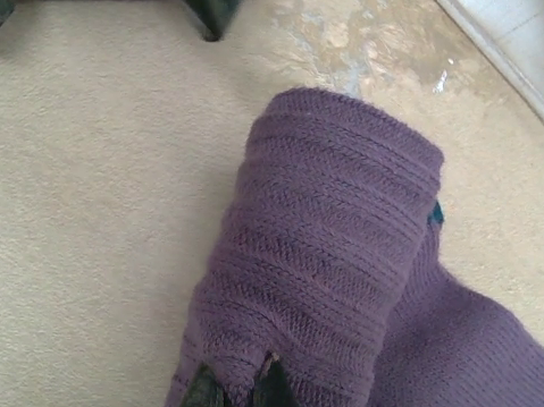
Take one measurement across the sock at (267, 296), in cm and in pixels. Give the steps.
Real size ≈ 4.0 cm
Opposite edges: (202, 281), (385, 326)
Size in the image = √((385 - 202)² + (326 - 281)²) = 188 px
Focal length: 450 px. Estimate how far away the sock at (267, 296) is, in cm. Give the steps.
Depth = focal length · real size / size in the image = 450 · 4.0 / 188 = 9.6 cm
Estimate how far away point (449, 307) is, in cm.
13.9
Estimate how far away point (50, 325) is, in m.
0.106
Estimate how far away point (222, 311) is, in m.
0.089
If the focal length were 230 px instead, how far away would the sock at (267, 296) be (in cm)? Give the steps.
Depth = focal length · real size / size in the image = 230 · 4.0 / 188 = 4.9 cm
